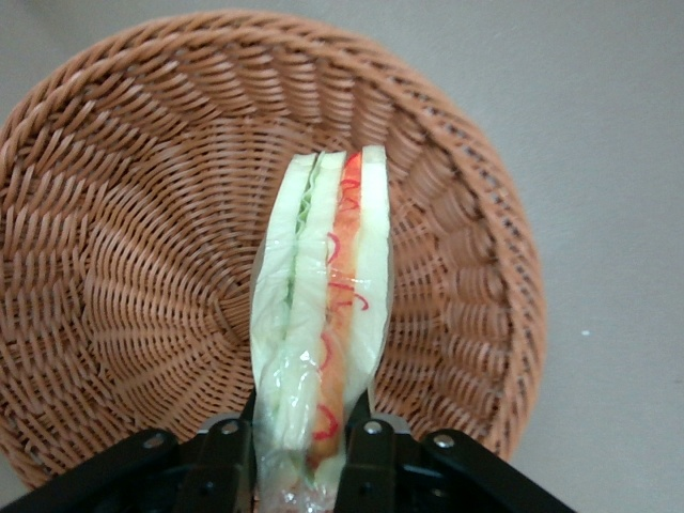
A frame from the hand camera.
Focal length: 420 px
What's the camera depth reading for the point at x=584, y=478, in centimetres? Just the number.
25.4
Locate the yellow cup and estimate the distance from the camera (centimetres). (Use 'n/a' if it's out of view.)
n/a
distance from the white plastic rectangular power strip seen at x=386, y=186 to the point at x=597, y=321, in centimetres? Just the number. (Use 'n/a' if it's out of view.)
n/a
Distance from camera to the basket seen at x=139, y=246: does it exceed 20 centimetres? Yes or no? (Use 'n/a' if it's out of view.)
yes
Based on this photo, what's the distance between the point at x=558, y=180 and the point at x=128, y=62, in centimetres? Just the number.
22.8
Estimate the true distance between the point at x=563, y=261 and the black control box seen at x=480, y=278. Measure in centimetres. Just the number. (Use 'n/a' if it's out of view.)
n/a
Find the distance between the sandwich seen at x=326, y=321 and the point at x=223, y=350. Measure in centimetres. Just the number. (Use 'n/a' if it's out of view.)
12.5
